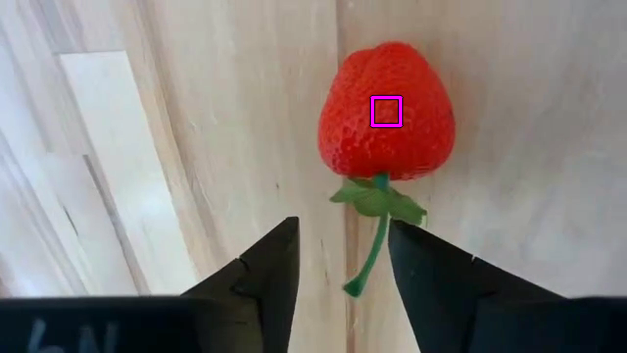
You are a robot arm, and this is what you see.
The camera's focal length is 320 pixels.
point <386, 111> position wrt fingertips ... 0.9 cm to the right, 4.4 cm up, 1.1 cm back
